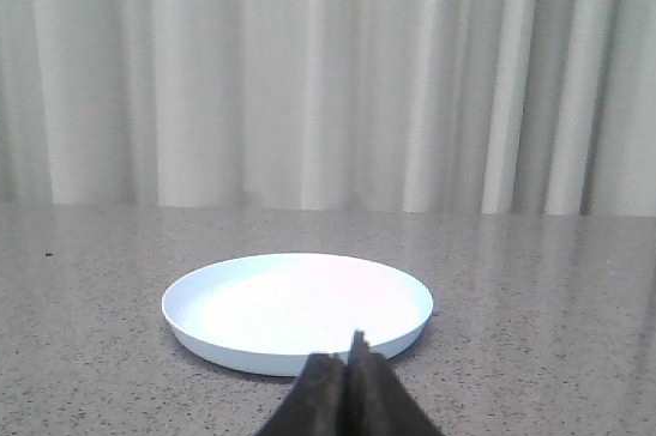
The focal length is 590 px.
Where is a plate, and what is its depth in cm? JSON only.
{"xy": [253, 314], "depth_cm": 42.3}
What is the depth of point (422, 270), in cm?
53.9
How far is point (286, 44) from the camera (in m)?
0.694
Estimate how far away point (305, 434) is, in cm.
8.5
